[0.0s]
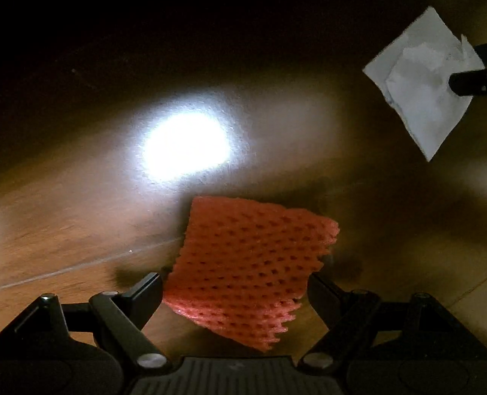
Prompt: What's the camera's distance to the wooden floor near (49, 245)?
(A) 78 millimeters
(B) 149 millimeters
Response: B

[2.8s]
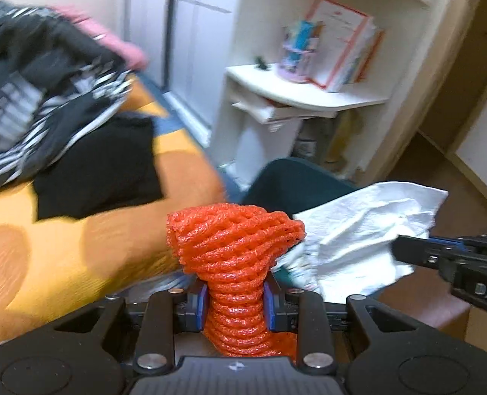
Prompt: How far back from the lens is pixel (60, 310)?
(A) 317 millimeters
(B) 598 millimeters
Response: A

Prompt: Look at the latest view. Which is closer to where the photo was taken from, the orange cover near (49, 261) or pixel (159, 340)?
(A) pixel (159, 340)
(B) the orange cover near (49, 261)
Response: A

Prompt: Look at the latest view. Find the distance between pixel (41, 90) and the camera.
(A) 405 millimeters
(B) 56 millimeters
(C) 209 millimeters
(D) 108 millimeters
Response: A

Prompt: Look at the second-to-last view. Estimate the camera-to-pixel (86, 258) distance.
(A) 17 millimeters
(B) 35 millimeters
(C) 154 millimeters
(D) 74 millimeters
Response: C

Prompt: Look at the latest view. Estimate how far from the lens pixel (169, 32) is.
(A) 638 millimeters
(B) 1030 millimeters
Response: B

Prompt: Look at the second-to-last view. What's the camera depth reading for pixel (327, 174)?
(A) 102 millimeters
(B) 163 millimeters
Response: B

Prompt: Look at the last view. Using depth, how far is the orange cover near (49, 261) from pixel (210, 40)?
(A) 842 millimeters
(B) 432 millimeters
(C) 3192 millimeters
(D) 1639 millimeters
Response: A

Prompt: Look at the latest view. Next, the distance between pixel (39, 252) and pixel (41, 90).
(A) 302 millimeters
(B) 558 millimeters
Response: A

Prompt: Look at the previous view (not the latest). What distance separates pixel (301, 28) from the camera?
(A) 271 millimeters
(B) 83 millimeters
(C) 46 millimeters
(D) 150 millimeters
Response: D

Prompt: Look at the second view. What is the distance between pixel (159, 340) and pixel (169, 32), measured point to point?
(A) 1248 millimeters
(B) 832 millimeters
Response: A

